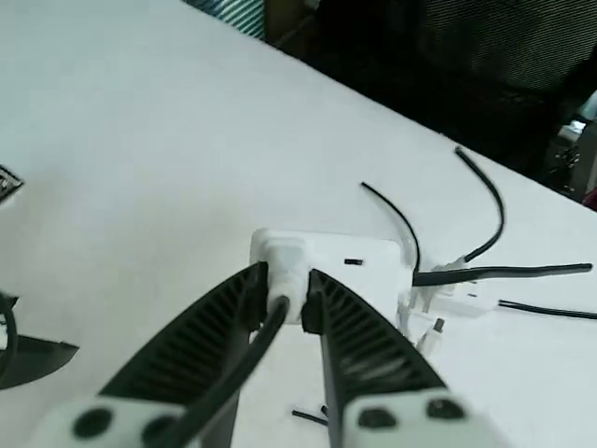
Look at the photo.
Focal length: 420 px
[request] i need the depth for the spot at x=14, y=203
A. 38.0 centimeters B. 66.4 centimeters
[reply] A. 38.0 centimeters
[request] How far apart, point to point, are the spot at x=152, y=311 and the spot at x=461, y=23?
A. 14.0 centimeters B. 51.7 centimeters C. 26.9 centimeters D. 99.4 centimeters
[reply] B. 51.7 centimeters
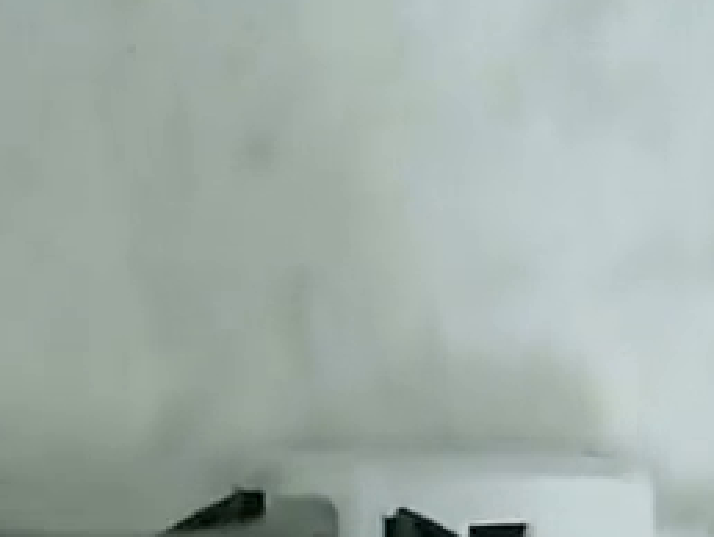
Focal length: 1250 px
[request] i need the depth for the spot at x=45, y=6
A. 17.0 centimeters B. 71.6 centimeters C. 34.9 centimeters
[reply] A. 17.0 centimeters
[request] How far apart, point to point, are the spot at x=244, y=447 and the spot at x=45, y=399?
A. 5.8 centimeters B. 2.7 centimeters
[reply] B. 2.7 centimeters
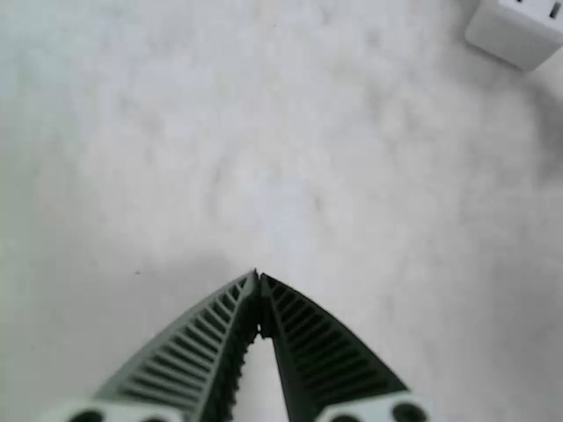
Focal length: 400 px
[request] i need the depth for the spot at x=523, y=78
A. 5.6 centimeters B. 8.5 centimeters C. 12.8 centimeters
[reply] C. 12.8 centimeters
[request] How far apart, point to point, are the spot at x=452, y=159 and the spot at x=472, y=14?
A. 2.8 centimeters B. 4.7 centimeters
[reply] B. 4.7 centimeters
